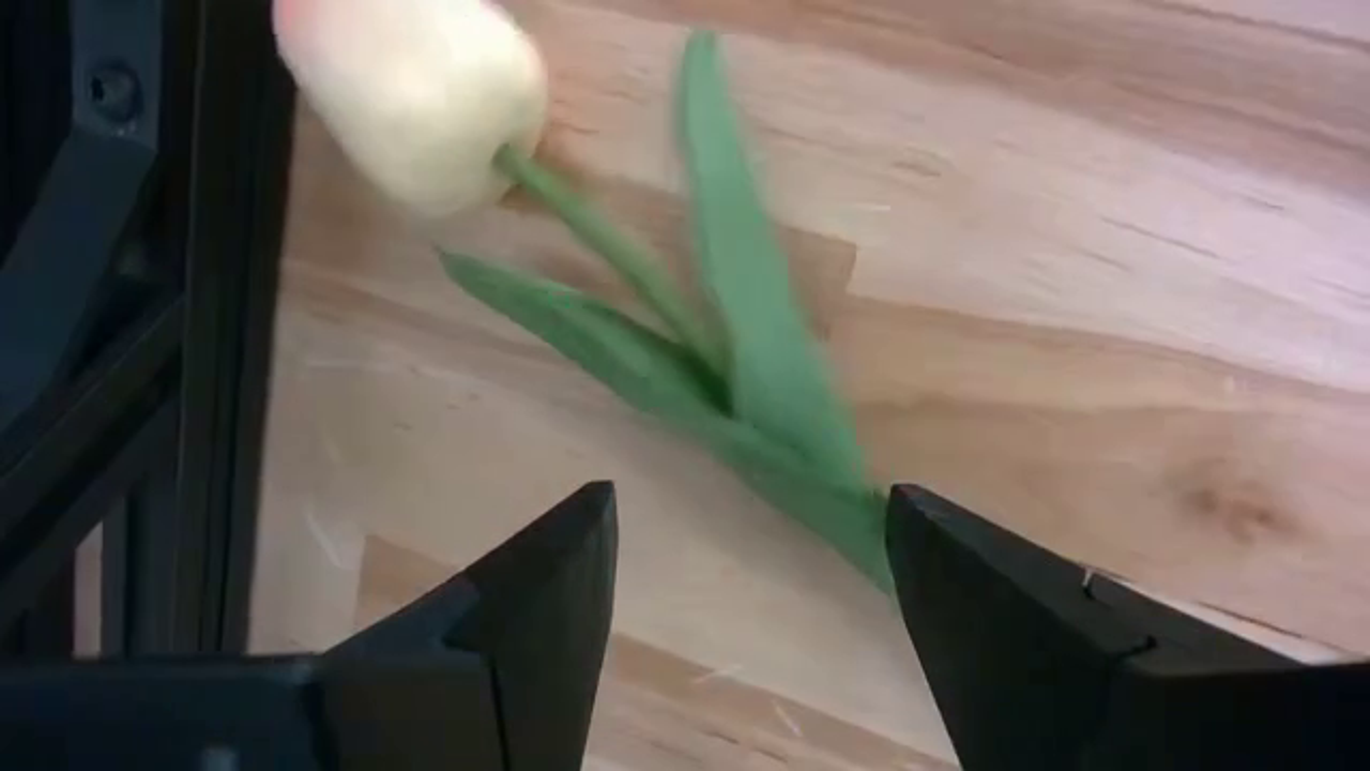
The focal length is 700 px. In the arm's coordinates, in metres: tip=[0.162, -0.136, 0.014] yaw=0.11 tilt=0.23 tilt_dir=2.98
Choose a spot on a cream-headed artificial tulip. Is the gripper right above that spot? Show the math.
Cream-headed artificial tulip: at (412, 97)
Spot straight below the gripper: (781, 429)
Error right in the image: about -0.065 m
Error up in the image: about 0.065 m
Image right, in the arm's axes = (cos(yaw), sin(yaw)) = (cos(0.11), sin(0.11)) = (0.994, 0.110)
Image up, in the arm's axes = (-sin(yaw), cos(yaw)) = (-0.110, 0.994)
Move = error right * image right + error up * image up = -0.065 * (0.994, 0.110) + 0.065 * (-0.110, 0.994) = (-0.072, 0.057) m
Target = tip + move = (0.162, -0.136) + (-0.072, 0.057) = (0.090, -0.079) m
Length of the move = sqrt((-0.072)^2 + 0.057^2) = 0.092 m
Lined up (within 0.02 m)? 0.092 >= 0.02, so no
